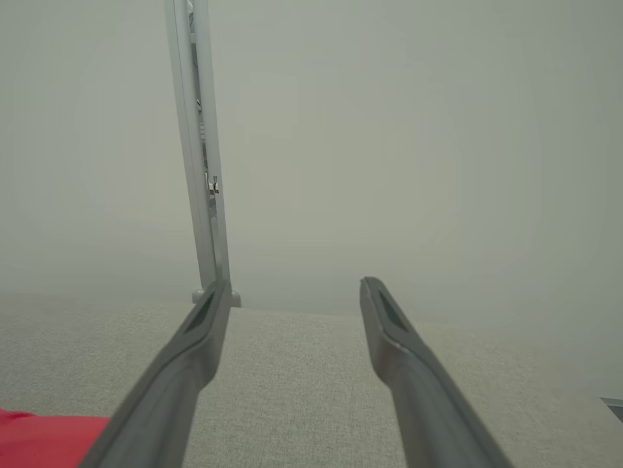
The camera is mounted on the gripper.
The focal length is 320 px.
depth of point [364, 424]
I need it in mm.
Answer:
roughly 248 millimeters
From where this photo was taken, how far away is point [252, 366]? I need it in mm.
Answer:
roughly 306 millimeters
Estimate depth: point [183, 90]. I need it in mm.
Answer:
roughly 607 millimeters
